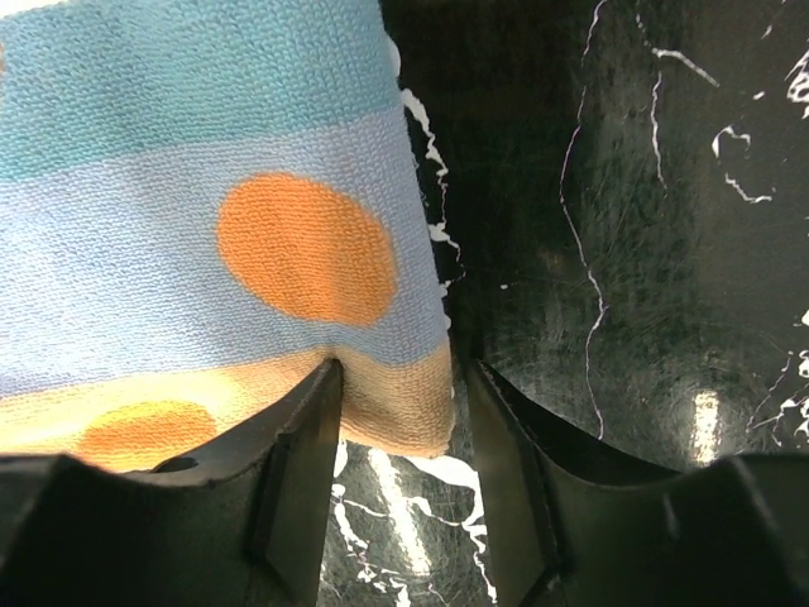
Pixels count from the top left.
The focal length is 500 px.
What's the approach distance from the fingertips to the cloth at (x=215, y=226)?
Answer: approximately 0.011 m
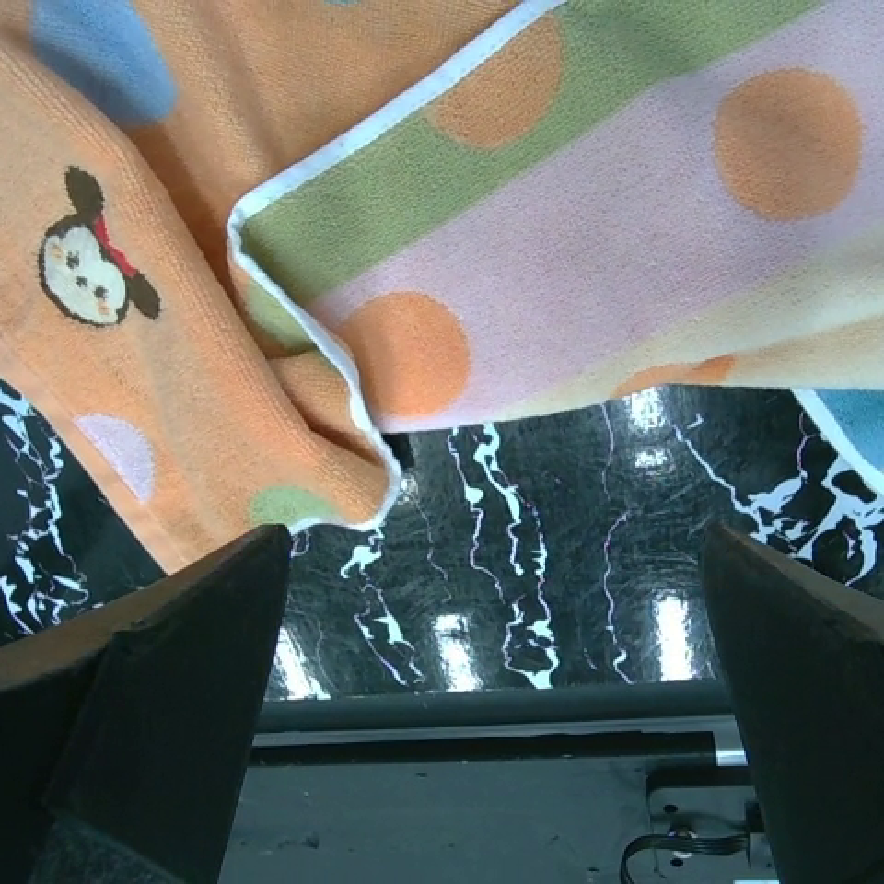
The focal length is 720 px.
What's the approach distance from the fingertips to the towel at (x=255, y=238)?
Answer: approximately 0.114 m
